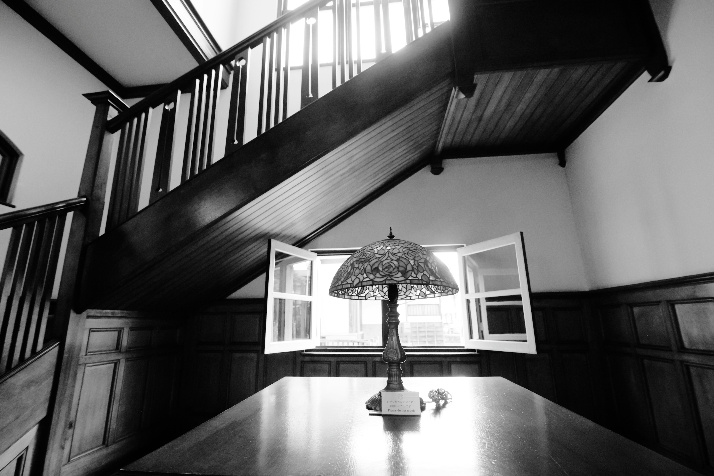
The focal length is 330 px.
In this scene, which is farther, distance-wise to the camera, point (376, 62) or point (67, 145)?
point (67, 145)

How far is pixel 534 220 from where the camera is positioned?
3.84 meters

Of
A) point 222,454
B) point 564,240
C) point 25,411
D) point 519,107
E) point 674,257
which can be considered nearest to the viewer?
point 222,454

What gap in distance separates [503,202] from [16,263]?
4.20 metres

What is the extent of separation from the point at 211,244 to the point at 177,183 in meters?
1.85

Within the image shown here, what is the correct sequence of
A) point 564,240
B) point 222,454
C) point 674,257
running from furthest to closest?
point 564,240, point 674,257, point 222,454

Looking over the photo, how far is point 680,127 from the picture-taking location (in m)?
2.37

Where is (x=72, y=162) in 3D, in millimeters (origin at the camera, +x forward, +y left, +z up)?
(3334, 2841, 748)

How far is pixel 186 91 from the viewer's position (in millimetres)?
2705

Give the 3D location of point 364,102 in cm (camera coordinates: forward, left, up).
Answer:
(231, -5, 94)

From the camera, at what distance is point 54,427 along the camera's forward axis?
6.86 ft

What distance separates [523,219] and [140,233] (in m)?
3.74

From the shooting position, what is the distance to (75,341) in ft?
7.34

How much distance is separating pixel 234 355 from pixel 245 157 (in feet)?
8.10

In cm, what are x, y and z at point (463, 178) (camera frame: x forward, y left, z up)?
(405, -129, 72)

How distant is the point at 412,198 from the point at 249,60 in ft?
7.66

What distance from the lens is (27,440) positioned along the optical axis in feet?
6.51

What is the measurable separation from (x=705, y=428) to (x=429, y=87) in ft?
9.93

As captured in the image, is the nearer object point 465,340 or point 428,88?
point 428,88

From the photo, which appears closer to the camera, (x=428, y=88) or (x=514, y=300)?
(x=428, y=88)

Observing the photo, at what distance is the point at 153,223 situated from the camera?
7.25ft

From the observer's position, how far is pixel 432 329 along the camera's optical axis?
24.4 ft

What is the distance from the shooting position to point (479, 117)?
10.9 feet
